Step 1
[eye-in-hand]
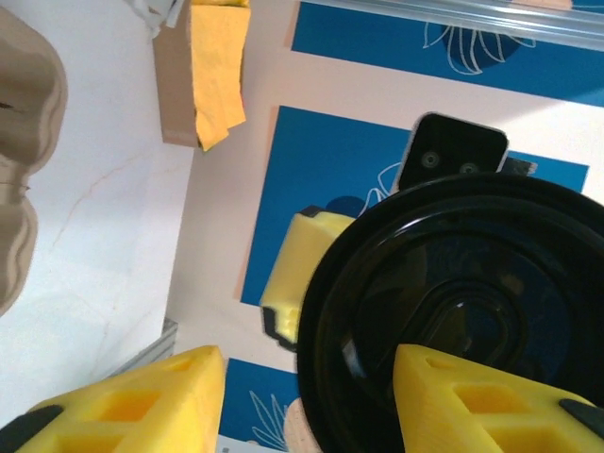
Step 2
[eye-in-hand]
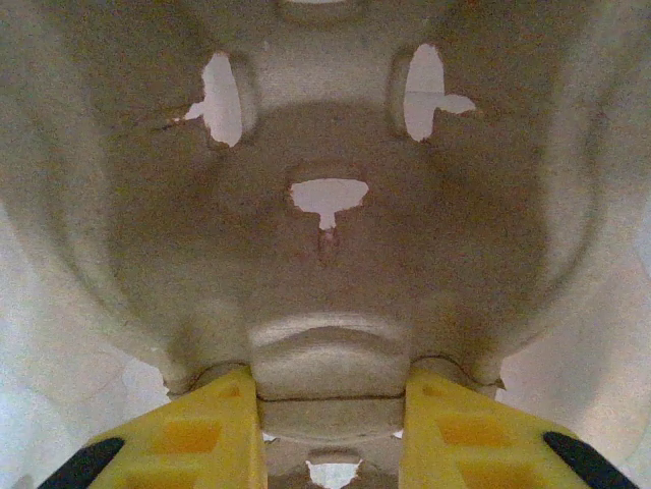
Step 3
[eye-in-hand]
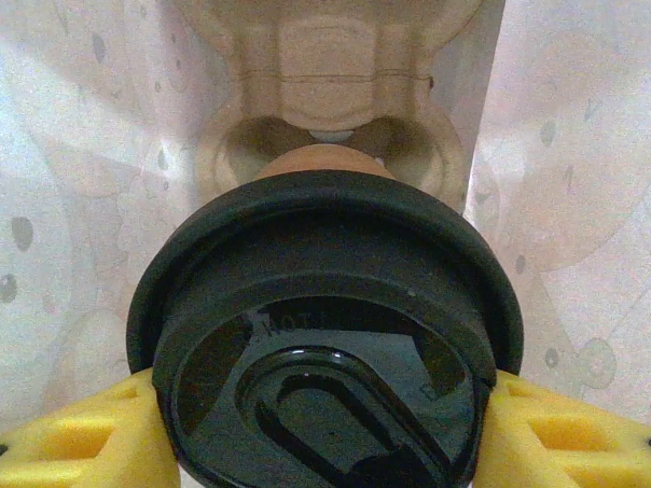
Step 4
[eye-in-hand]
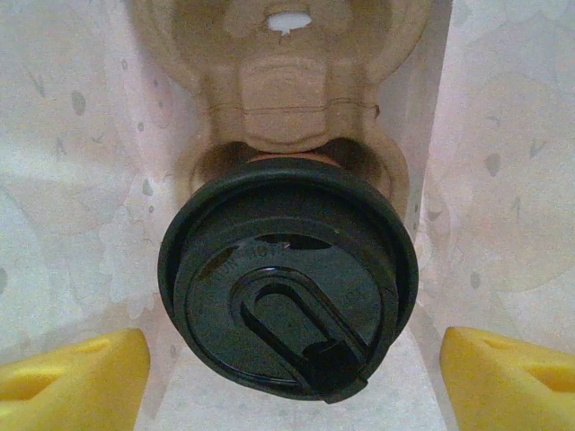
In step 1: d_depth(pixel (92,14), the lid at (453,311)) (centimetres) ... 27.4
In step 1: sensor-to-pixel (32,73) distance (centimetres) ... 27.3
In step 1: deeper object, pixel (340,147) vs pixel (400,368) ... pixel (340,147)
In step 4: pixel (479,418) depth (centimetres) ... 7.6
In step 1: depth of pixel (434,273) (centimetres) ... 10.1
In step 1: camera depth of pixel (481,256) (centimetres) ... 9.8
